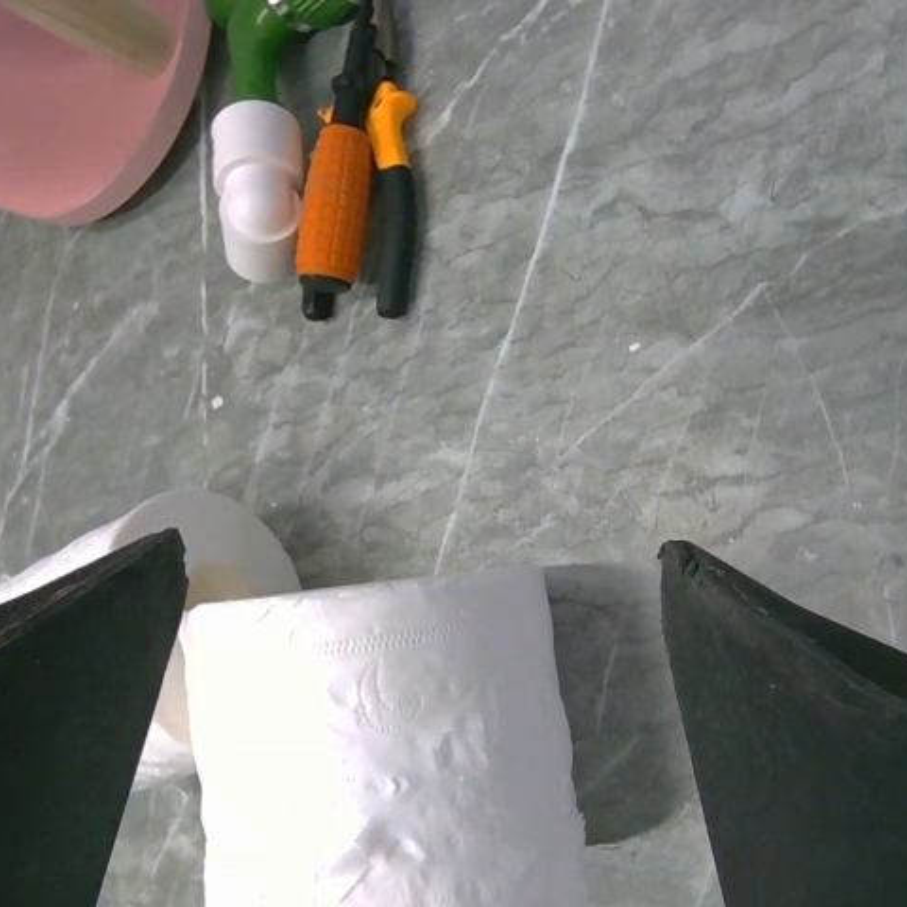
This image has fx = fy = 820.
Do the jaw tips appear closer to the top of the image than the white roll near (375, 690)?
Yes.
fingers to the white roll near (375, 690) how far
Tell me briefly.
It measures 7.6cm.
